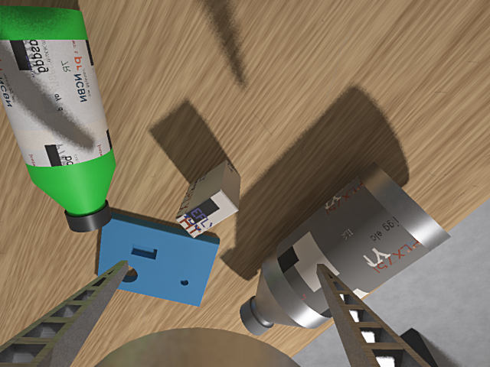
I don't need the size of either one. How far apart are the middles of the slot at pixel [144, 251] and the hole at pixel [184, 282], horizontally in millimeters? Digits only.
49
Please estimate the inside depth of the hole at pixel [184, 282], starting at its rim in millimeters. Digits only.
3
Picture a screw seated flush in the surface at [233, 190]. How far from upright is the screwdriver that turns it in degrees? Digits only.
90
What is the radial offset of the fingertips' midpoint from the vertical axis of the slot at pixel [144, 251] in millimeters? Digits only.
100
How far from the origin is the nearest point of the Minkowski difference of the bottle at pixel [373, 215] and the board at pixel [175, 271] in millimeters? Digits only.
39
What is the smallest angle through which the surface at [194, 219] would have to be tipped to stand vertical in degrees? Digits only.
90
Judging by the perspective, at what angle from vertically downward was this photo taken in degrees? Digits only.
26
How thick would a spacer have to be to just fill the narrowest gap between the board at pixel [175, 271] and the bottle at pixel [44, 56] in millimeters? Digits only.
8
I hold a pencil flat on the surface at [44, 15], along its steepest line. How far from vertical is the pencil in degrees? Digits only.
45
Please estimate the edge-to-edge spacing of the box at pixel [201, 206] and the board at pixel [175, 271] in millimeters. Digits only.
35
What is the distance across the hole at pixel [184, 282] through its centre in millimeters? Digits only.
8
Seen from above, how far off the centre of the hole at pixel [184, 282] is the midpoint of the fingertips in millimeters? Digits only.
107
